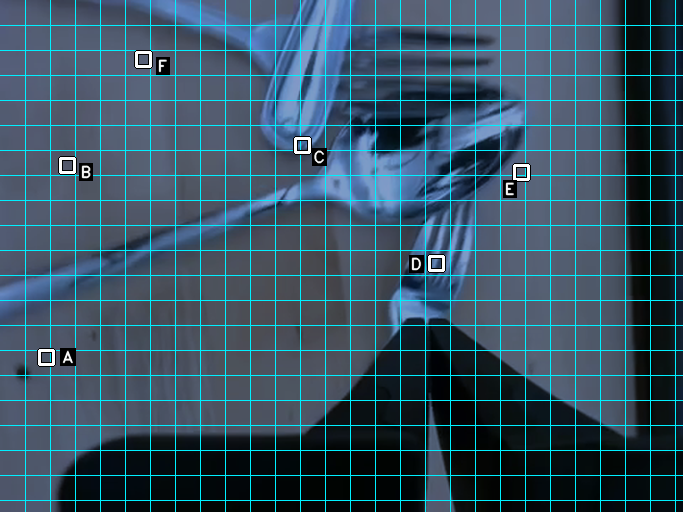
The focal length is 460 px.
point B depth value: 14.0 centimeters.
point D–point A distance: 12.4 centimeters.
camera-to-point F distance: 14.0 centimeters.
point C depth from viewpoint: 14.6 centimeters.
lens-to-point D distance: 15.4 centimeters.
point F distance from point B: 3.8 centimeters.
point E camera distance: 15.7 centimeters.
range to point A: 14.4 centimeters.
